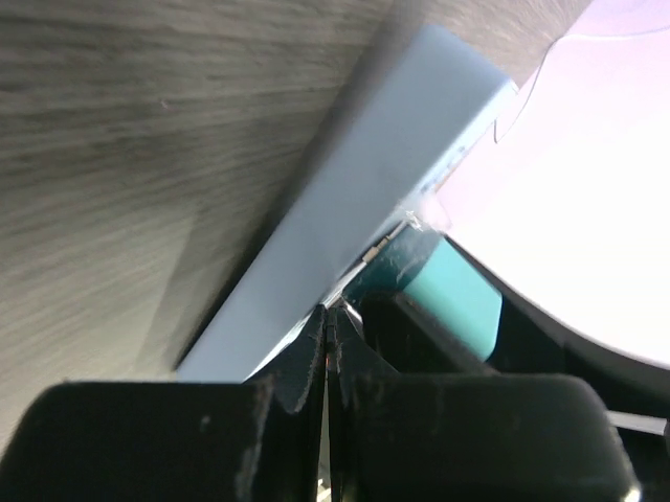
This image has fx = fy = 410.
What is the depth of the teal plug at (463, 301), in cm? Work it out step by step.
True span ≈ 3.2 cm
Edge pixels: (423, 267), (498, 331)
Span in pixels = √((498 − 423)² + (331 − 267)²) = 99 px
Distance = focal length × true span ÷ span in pixels = 410 × 3.2 ÷ 99 = 13.3 cm
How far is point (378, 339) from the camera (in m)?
0.124
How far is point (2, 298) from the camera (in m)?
0.068
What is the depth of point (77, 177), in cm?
6.3
